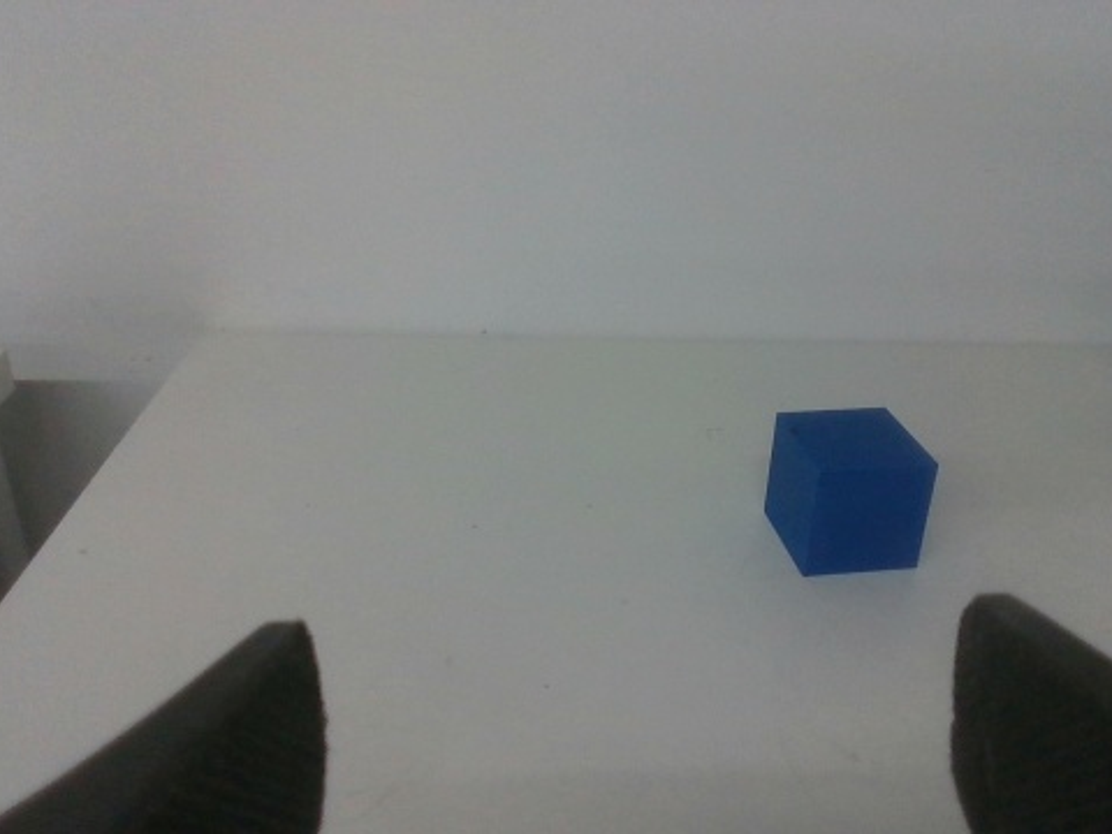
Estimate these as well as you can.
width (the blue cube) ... 2.8 inches
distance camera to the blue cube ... 16.6 inches
